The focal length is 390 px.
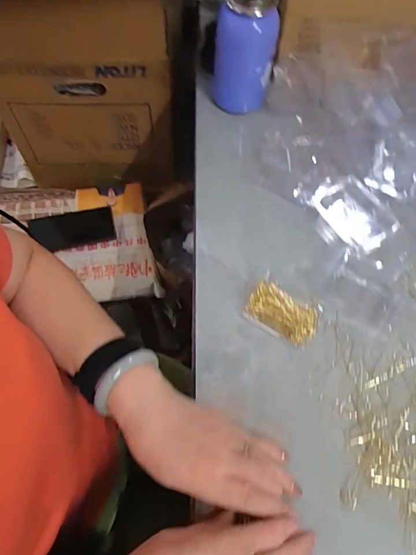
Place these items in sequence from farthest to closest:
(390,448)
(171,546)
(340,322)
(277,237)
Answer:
1. (277,237)
2. (340,322)
3. (390,448)
4. (171,546)

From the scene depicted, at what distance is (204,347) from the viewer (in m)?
0.394

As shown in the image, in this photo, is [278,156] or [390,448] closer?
[390,448]

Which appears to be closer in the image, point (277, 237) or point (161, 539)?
point (161, 539)

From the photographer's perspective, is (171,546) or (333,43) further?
(333,43)

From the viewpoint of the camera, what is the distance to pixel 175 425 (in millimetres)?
310

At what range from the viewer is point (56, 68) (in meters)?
0.625

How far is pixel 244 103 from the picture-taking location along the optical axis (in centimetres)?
53.3

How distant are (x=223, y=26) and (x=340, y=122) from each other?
0.609 ft

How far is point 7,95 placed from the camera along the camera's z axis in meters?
0.677

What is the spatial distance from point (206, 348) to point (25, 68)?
55.6 cm

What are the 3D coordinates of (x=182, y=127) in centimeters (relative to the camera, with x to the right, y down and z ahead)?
(-7.3, -42.5, 109.2)

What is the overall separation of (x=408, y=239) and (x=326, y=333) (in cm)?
15.5

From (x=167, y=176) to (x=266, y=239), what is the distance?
47.1 centimetres

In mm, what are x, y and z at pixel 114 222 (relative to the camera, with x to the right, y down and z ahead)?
(-187, -110, 771)

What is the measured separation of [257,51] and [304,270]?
0.269 meters

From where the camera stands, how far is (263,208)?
47.6 cm

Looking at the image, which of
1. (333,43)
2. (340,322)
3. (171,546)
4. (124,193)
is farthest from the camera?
(124,193)

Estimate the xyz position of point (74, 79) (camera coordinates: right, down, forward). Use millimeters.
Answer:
(-223, -331, 644)

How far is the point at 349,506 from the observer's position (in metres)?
0.332

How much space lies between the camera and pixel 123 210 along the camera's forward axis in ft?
2.696

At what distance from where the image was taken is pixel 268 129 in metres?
0.512

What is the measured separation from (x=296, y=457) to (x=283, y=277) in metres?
0.185
